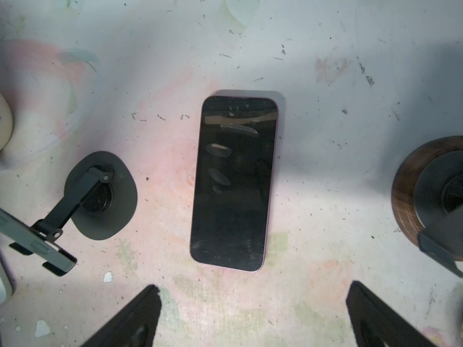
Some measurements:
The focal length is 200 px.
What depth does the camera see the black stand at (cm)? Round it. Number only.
20
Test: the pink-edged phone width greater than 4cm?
yes
